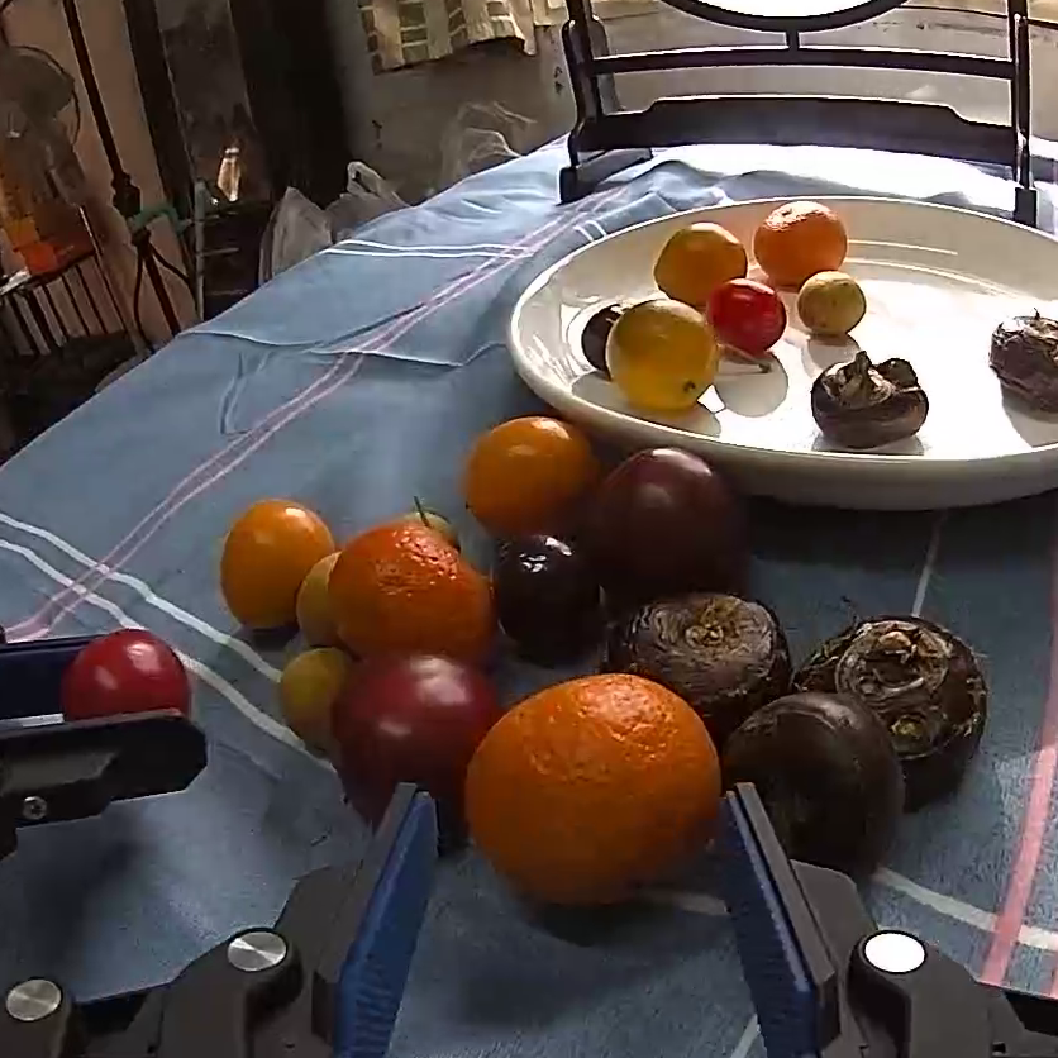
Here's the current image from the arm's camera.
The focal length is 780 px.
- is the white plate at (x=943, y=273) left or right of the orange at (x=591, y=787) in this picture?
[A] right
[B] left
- [A] right
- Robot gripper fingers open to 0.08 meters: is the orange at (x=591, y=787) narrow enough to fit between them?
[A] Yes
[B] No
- [A] Yes
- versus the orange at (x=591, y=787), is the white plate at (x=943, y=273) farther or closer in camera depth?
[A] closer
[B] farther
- [B] farther
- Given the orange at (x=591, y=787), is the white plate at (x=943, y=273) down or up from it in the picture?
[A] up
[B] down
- [A] up
